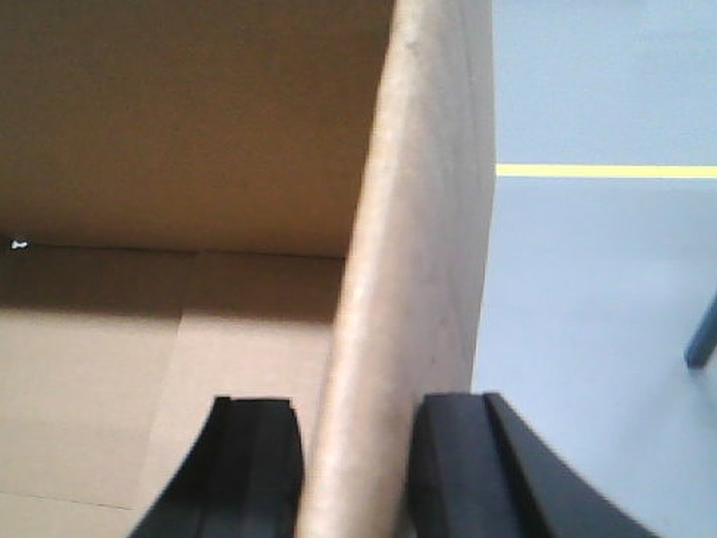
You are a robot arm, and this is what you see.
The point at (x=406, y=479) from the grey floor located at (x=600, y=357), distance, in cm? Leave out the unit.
136.1

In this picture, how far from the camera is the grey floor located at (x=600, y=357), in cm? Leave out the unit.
138.4

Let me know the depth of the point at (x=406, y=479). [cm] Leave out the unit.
10.4

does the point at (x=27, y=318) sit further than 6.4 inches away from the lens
yep

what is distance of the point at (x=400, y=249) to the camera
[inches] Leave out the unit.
4.3

